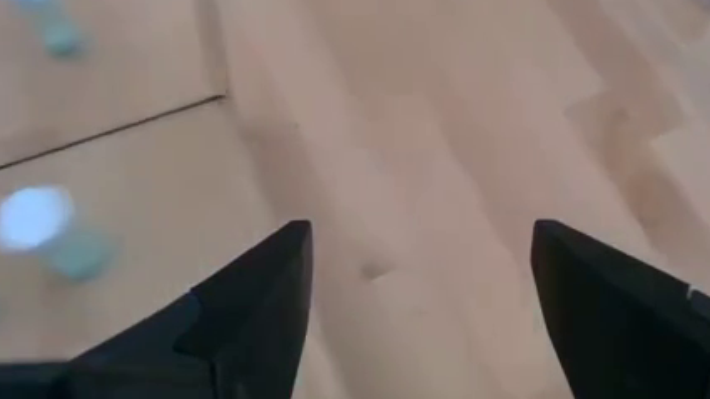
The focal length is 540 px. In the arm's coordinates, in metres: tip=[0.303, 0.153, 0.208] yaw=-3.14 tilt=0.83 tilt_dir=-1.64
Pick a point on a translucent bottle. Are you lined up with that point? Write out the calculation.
Translucent bottle: pixel (35, 229)
Where the gripper would land if it went straight down: (372, 361)
Gap right in the picture ≈ -0.141 m
Gap up in the picture ≈ 0.036 m
Picture right, in the arm's axes = (cos(yaw), sin(yaw)) = (cos(-3.14), sin(-3.14)) = (-1.000, -0.002)
Picture up, in the arm's axes = (-sin(yaw), cos(yaw)) = (0.002, -1.000)
Move = gap right * picture right + gap up * picture up = -0.141 * (-1.000, -0.002) + 0.036 * (0.002, -1.000) = (0.141, -0.036) m
Goal = tip + move = (0.303, 0.153) + (0.141, -0.036) = (0.444, 0.117) m
Length of the move = sqrt(0.141^2 + (-0.036)^2) = 0.146 m
Lined up (within 0.02 m)? 0.146 >= 0.02, so no
